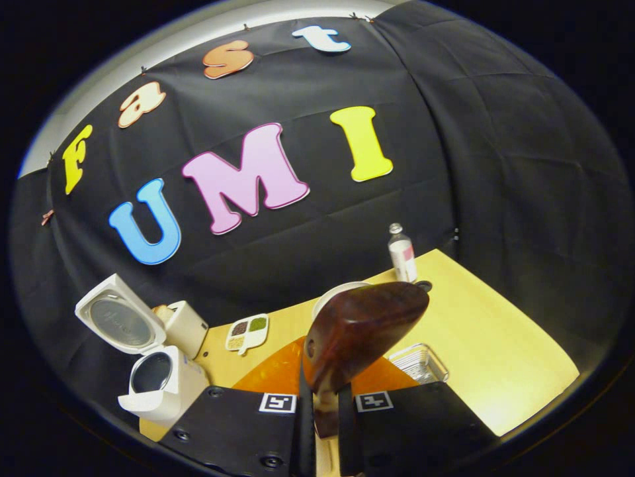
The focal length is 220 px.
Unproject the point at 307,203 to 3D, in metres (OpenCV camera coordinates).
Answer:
(-0.035, -0.133, 0.708)

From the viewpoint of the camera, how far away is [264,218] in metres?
0.691

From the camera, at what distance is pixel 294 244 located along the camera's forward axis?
737 millimetres

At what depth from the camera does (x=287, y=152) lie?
2.118 ft

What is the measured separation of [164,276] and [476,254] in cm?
138.8

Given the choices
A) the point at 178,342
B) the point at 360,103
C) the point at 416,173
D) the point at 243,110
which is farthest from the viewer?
the point at 416,173

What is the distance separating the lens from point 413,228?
0.833 metres

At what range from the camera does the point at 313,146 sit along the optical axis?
657 millimetres

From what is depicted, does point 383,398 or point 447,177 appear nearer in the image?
point 383,398

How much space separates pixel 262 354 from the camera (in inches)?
19.44

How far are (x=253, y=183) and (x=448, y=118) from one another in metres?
0.854

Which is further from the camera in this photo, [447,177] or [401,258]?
[447,177]

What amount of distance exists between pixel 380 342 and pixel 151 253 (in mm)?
867

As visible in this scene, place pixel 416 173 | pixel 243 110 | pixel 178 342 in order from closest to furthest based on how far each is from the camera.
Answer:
pixel 178 342
pixel 243 110
pixel 416 173

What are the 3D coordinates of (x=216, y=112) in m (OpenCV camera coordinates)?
(-0.348, -0.491, 0.546)

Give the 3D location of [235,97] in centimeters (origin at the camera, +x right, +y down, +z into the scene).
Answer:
(-28.9, -56.2, 54.6)

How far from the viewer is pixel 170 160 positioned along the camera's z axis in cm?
56.0

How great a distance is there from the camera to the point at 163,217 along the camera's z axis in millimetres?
607

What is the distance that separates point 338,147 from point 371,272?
56.2 cm

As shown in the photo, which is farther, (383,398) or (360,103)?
(360,103)

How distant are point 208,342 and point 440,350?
0.719 meters

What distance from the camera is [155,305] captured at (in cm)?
69.1

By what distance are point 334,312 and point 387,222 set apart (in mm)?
788
